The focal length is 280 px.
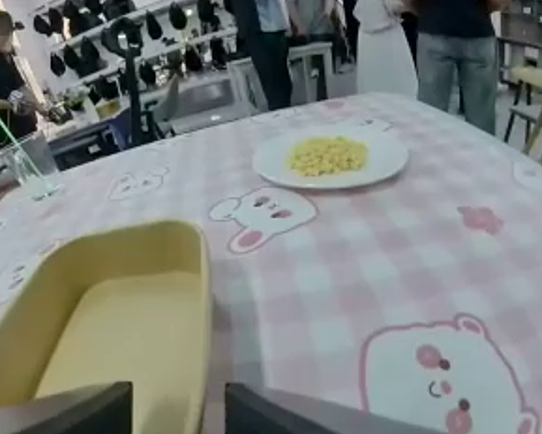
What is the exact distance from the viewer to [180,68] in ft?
8.761

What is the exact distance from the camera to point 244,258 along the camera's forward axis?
21.4cm

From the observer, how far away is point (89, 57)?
2.266 metres

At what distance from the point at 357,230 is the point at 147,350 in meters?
0.173

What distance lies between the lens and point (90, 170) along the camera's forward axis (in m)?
0.470

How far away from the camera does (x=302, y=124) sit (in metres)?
0.435

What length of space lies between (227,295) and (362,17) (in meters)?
2.083

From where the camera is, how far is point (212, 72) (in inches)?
106.17

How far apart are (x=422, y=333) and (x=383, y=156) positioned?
195 millimetres

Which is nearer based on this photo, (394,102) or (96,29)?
(394,102)

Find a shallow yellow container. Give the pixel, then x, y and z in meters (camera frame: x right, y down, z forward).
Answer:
(98, 356), at (-0.109, 0.093, 0.149)

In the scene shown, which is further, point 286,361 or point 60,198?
point 60,198

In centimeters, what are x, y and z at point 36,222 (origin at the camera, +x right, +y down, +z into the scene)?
(-34.0, 0.2, 32.3)

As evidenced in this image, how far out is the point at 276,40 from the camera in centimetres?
179.9

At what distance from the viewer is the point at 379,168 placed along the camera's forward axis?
281mm

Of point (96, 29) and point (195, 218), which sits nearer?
point (195, 218)

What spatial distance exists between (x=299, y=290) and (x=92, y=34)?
10.529 ft

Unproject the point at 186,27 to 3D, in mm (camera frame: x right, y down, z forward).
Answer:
(-693, -1855, 2424)
